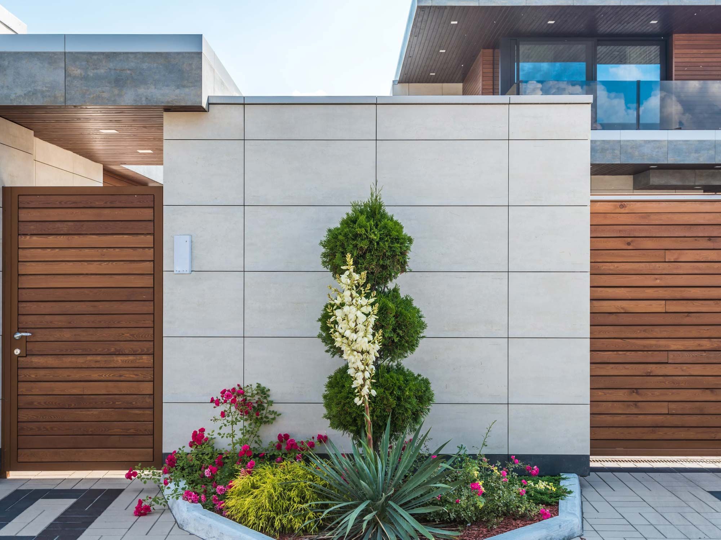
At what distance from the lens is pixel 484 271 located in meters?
5.26

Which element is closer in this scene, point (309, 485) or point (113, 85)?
point (309, 485)

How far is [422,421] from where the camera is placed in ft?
14.9

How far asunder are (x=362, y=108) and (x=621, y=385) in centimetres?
377

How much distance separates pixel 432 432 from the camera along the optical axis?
5235mm

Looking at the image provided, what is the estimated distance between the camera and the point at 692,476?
17.7 ft

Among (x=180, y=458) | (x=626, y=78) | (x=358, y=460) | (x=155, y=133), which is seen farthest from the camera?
(x=626, y=78)

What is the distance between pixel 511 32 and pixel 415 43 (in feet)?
7.45

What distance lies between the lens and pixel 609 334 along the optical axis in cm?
579

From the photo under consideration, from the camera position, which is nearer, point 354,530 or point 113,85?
point 354,530

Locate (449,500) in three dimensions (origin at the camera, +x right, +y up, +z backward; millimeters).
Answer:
(645, -1683, -4157)

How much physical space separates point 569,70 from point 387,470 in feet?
37.5

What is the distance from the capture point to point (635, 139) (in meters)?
12.0

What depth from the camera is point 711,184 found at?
43.8 feet

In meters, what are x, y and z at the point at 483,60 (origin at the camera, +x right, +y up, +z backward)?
(2.98, 5.09, -13.88)

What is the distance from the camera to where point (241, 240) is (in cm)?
524

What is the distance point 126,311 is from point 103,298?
0.26 metres

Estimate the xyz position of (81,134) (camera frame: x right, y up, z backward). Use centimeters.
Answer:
(-306, 148, -618)

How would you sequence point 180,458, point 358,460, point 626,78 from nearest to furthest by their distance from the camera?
1. point 358,460
2. point 180,458
3. point 626,78

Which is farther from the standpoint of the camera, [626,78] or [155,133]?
[626,78]

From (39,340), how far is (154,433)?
1436 millimetres

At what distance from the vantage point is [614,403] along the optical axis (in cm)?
579

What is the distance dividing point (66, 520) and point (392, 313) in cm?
303
